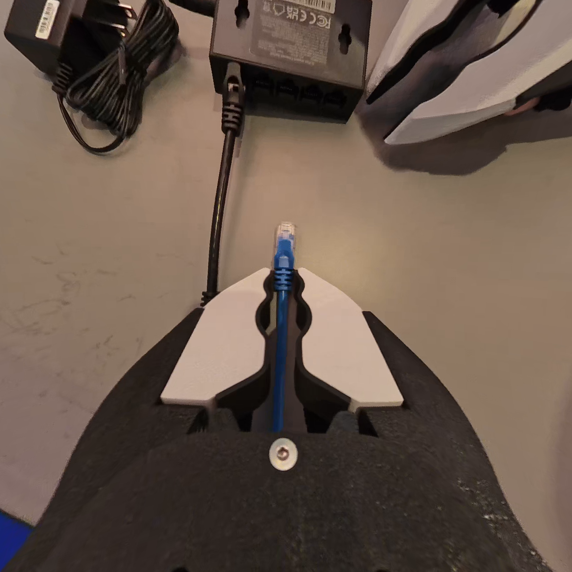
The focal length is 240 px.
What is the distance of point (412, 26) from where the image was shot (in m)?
0.115

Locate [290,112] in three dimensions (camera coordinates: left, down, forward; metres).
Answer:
(-0.003, -0.111, 0.154)

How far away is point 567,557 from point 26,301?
13.77 inches

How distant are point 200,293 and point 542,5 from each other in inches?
7.63

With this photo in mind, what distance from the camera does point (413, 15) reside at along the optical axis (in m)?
0.113

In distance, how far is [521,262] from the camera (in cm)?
14.9

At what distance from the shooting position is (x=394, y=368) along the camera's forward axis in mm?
73

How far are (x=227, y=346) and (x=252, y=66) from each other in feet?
0.459

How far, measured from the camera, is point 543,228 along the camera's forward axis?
15.0cm

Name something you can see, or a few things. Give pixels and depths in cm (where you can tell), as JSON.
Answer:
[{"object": "table", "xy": [402, 247], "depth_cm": 14.9}, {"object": "clear plug", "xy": [284, 238]}, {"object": "blue cord", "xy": [283, 325]}, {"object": "switch", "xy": [287, 62], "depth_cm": 12.5}, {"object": "black cord", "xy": [221, 192]}]

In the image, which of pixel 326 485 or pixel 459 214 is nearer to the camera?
pixel 326 485

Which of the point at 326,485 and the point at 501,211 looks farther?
the point at 501,211

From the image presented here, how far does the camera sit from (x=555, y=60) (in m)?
0.093

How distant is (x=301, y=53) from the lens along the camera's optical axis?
0.126 m

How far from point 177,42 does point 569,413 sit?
0.335 metres

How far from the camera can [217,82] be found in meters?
0.135

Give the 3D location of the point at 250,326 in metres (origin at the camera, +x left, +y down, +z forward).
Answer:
(0.013, 0.015, 0.087)

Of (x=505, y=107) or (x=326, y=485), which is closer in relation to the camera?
(x=326, y=485)
